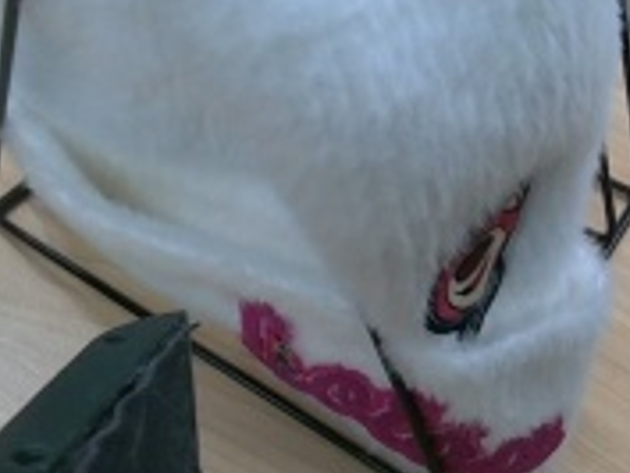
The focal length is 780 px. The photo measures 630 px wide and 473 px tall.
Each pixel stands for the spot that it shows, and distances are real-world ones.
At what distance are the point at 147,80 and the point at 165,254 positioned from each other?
0.05m

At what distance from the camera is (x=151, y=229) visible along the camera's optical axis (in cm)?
20.9

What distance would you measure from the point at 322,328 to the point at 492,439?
0.05m

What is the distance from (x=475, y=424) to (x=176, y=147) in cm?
10.0

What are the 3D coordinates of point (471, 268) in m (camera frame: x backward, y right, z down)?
(-0.167, 0.034, 0.007)

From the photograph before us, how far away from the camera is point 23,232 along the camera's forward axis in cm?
28.0

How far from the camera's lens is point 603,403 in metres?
0.24

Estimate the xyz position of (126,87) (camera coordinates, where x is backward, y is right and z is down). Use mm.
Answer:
(-186, -42, -34)

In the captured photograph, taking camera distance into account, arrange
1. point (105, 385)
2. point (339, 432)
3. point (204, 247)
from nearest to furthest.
point (105, 385), point (204, 247), point (339, 432)

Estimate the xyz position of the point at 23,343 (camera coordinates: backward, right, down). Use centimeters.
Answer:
(-25.6, -9.3, 3.5)

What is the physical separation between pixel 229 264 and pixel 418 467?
81mm

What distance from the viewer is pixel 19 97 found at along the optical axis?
8.58 inches

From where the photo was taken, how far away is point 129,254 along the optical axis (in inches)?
8.52

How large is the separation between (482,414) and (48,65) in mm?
136

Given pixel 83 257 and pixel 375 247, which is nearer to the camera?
pixel 375 247

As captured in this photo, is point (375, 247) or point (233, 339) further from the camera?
point (233, 339)

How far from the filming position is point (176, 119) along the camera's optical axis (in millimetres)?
184

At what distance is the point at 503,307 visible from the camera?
0.18 metres

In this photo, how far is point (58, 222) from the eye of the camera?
28.6 centimetres

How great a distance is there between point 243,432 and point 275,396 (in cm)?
1.5

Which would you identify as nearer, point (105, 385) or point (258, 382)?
point (105, 385)

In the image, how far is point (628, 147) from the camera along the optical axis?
320 mm

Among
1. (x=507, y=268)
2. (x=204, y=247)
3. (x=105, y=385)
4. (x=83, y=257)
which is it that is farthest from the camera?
(x=83, y=257)
